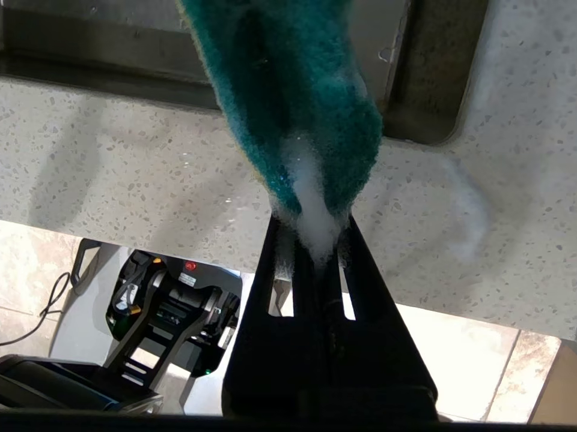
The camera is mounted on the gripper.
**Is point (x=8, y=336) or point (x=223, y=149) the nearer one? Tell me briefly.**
Point (x=223, y=149).

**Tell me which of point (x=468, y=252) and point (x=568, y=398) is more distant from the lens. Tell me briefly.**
Point (x=568, y=398), by depth.

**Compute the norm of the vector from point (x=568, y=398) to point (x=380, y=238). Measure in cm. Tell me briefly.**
Looks like 120.4 cm.

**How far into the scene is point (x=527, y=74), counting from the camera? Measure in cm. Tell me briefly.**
Point (x=527, y=74) sits about 21.5 cm away.

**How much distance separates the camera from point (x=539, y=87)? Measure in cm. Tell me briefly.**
The depth is 21.7 cm.

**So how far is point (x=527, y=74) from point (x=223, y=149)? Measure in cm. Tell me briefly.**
That's roughly 17.8 cm.

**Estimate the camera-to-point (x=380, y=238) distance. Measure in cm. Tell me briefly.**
Looks like 25.0 cm.

